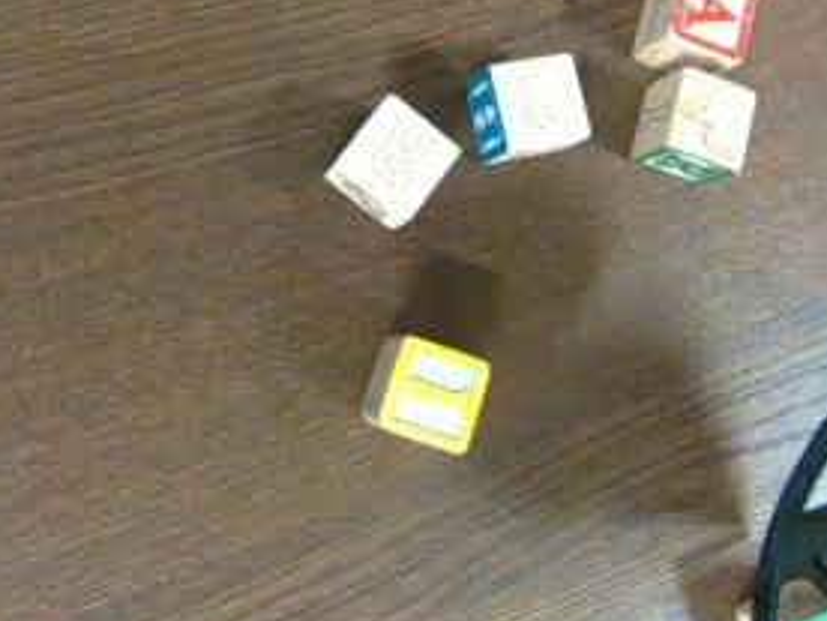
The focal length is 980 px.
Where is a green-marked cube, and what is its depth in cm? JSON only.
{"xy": [696, 124], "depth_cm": 34.3}
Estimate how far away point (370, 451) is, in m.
0.33
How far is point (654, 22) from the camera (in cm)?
36.2
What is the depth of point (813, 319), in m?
0.37
